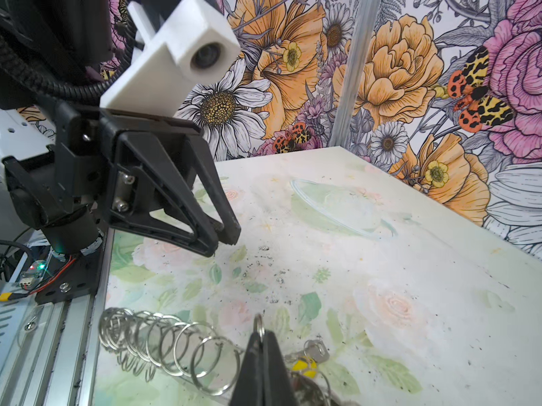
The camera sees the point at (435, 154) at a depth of 60.8 centimetres.
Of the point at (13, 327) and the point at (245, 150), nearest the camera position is the point at (13, 327).
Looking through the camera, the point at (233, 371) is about 23.2 centimetres away.
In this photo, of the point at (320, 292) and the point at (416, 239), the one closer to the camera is the point at (320, 292).
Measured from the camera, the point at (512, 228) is 49.1 centimetres away.
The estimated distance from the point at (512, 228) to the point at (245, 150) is 67.8 centimetres.
